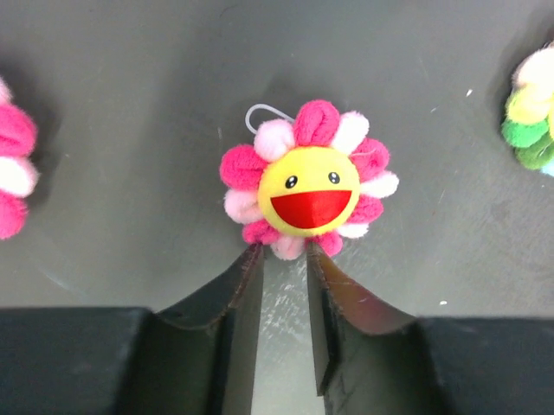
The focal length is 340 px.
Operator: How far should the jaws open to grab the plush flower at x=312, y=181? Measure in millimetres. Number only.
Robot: 61
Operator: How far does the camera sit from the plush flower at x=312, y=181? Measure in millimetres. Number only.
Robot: 118
